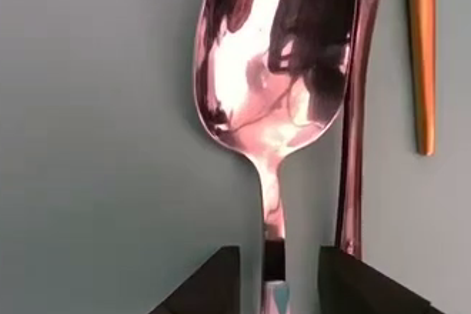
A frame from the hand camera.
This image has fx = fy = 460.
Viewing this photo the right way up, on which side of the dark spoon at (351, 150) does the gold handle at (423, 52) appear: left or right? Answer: right
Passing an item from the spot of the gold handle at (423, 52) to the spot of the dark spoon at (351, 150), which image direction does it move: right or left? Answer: left
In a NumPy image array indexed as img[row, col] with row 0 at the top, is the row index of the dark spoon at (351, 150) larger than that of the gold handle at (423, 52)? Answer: yes
